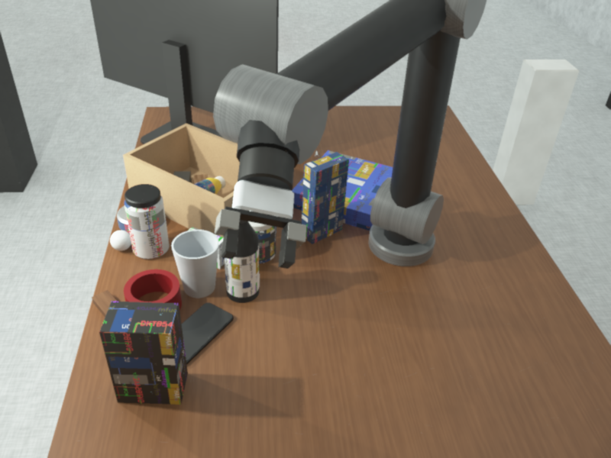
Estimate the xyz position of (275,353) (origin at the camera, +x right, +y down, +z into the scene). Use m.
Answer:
(-0.053, 0.218, 1.005)

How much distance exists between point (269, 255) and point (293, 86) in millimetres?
515

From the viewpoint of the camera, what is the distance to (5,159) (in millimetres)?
2378

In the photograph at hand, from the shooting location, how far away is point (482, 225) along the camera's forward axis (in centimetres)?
133.2

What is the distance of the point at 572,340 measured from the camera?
1056 millimetres

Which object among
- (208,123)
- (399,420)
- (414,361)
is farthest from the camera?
(208,123)

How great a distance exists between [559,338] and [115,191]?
198.5 centimetres

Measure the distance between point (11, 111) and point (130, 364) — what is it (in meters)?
1.920

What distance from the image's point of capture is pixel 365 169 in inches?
56.17

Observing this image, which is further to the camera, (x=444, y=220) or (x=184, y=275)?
(x=444, y=220)

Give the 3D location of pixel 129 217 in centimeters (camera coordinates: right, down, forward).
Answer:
(-34.7, -2.3, 113.0)

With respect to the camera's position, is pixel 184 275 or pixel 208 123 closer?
pixel 184 275

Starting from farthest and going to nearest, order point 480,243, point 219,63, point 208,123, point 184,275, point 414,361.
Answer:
point 208,123 > point 219,63 > point 480,243 > point 184,275 > point 414,361

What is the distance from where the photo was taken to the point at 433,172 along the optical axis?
3.645 feet

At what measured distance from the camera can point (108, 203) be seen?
2441 millimetres

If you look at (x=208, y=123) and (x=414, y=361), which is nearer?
(x=414, y=361)

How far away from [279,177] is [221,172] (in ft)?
2.395

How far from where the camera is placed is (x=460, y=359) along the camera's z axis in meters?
1.009

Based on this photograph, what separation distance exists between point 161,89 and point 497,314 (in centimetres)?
102.6

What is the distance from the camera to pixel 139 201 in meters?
1.104

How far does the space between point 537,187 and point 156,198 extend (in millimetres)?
1904

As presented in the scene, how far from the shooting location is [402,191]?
3.701ft

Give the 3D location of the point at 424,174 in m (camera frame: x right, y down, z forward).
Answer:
(0.227, -0.105, 1.097)
